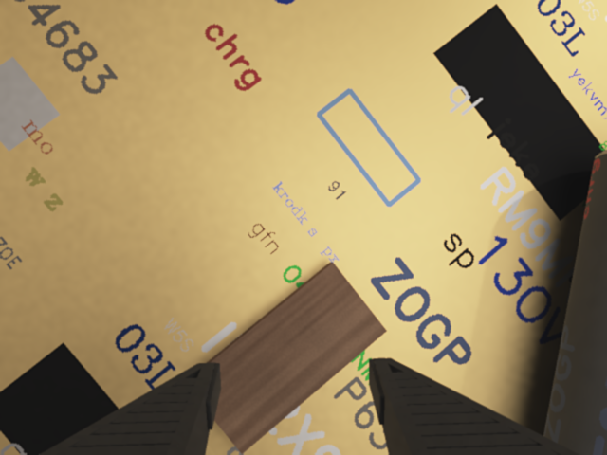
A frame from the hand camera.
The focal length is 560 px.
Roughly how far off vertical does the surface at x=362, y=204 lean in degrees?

90

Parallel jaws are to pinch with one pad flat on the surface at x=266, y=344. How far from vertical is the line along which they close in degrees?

0

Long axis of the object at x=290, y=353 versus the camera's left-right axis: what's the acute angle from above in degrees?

38

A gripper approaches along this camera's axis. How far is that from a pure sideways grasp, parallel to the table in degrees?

82

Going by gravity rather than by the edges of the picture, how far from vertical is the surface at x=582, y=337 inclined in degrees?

8

